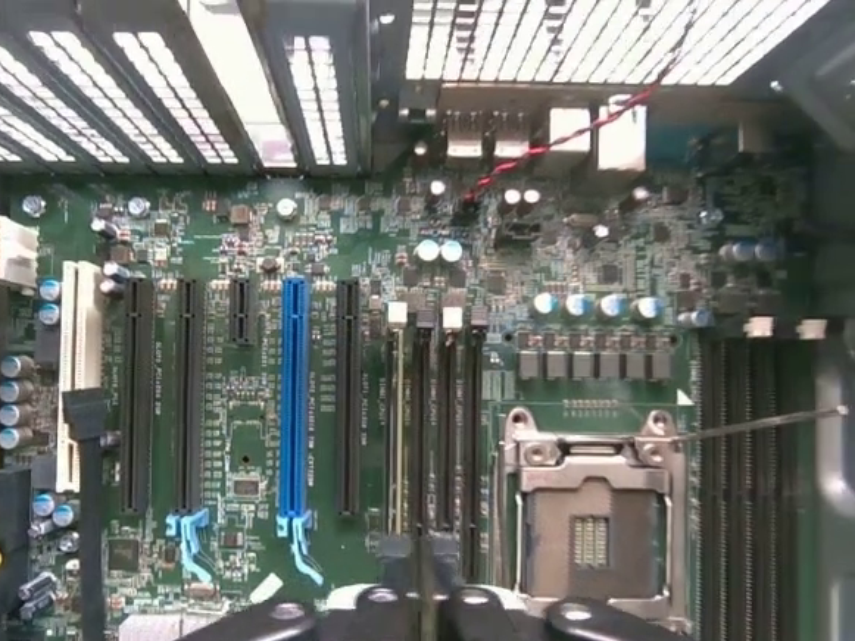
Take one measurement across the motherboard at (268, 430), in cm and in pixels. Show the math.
Real size ≈ 27.1 cm
Edge pixels: (4, 435), (698, 422)
Size in the image = √((698 - 4)² + (435 - 422)²) = 694 px
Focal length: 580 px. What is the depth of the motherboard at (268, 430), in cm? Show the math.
Distance from the camera = focal length · real size / size in the image = 580 · 27.1 / 694 = 22.6 cm
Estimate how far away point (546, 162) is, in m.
0.22
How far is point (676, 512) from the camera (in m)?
0.23
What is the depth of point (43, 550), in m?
0.23
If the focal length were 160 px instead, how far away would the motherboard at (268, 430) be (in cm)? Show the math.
Distance from the camera = focal length · real size / size in the image = 160 · 27.1 / 694 = 6.2 cm
